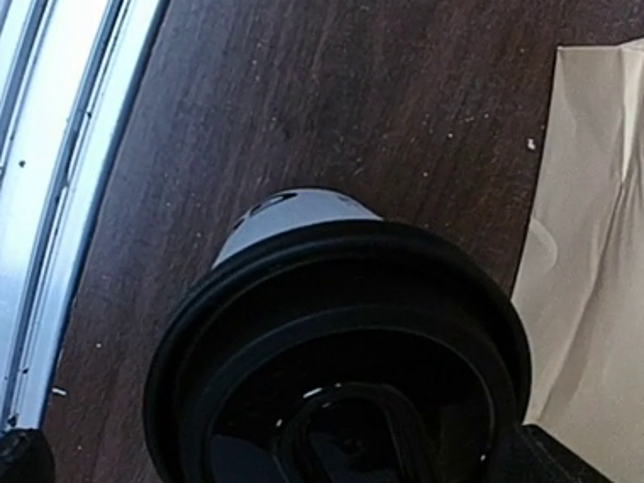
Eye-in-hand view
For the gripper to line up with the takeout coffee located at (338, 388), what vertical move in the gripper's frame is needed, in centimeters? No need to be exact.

up by 1cm

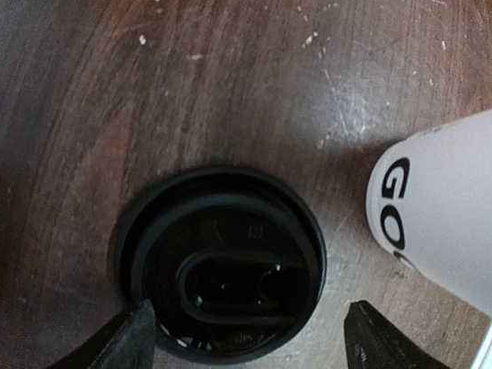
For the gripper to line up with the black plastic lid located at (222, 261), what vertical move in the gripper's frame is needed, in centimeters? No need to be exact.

up by 1cm

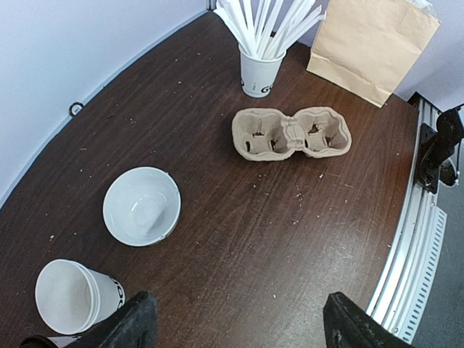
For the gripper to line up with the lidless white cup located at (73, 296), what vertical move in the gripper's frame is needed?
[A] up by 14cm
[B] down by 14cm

[B]

